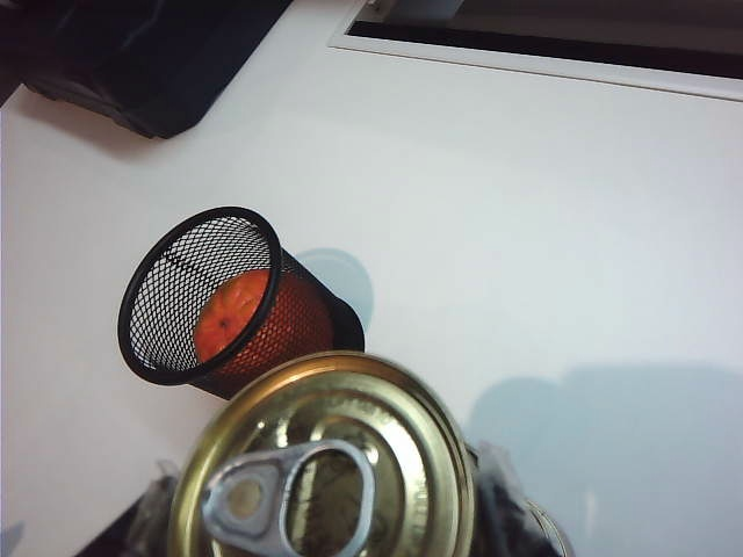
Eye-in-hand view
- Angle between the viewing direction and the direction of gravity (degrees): 38 deg
